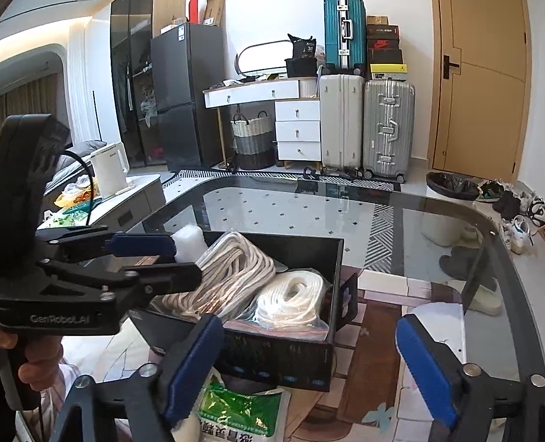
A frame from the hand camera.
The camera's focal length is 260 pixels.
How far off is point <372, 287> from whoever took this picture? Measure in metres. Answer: 0.271 m
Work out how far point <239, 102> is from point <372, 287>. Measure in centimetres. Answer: 197.8 cm
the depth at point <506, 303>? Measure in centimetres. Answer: 20.8 cm
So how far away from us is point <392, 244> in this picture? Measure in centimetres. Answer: 34.9 cm
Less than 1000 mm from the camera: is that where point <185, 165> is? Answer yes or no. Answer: no
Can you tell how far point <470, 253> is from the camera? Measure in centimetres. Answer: 30.7 cm
